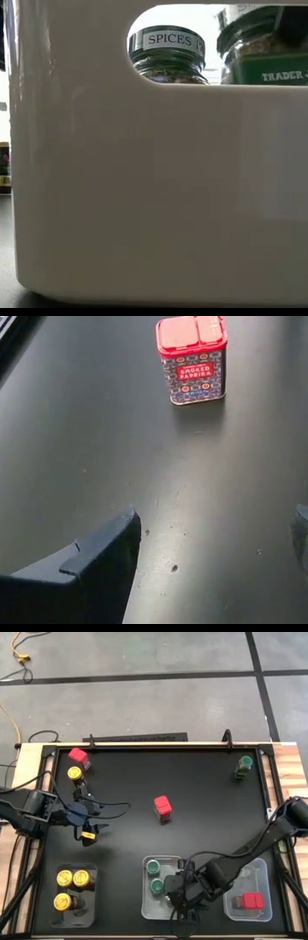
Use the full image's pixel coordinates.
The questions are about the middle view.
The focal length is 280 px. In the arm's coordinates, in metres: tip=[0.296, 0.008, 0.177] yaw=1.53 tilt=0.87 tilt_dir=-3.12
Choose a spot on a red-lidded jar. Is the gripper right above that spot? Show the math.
Red-lidded jar: pixel (191, 359)
Going straight down, the gripper lands at: (215, 583)
Offset right in the image ≈ -0.013 m
Offset up in the image ≈ 0.190 m
Image right, in the arm's axes = (cos(yaw), sin(yaw)) = (cos(1.53), sin(1.53)) = (0.041, 0.999)
Image up, in the arm's axes = (-sin(yaw), cos(yaw)) = (-0.999, 0.041)
Move = offset right × image right + offset up × image up = -0.013 × (0.041, 0.999) + 0.190 × (-0.999, 0.041) = (-0.190, -0.005) m
Target = tip + move = (0.296, 0.008) + (-0.190, -0.005) = (0.106, 0.003) m
Distance to move = √((-0.190)² + (-0.005)²) = 0.190 m
Lined up (within 0.02 m)? 0.190 ≥ 0.02, so no
